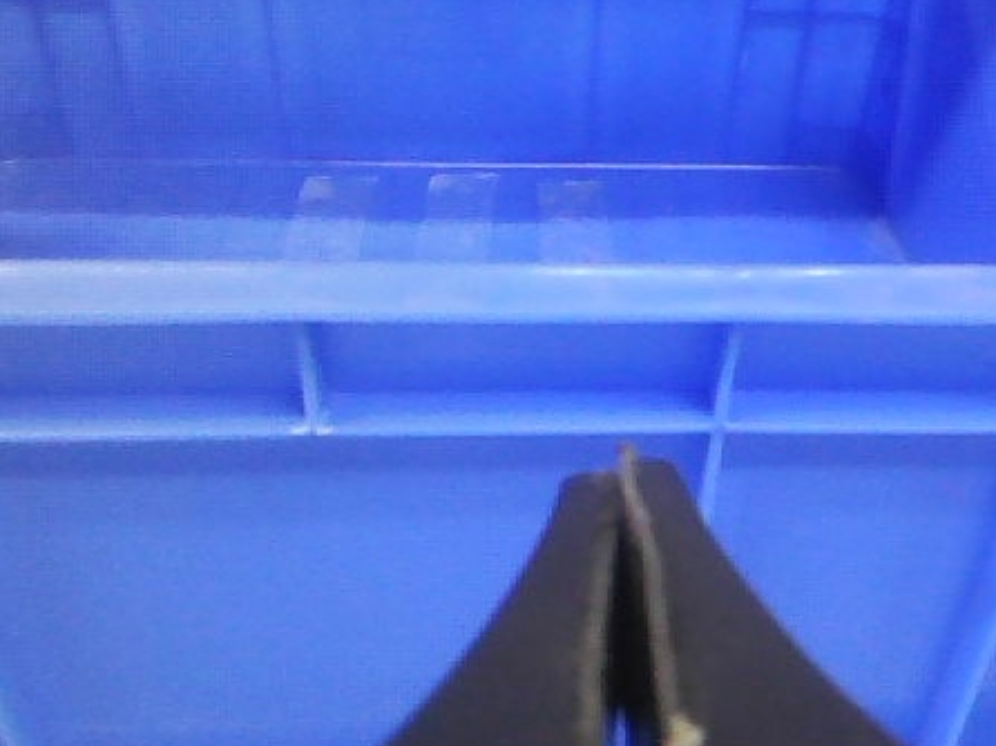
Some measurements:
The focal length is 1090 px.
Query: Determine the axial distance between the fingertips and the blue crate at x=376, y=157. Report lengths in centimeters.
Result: 37.1 centimeters
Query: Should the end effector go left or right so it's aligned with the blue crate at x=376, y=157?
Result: Left
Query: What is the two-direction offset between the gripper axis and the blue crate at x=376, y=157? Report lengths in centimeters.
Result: 10.1 centimeters left, then 6.0 centimeters down
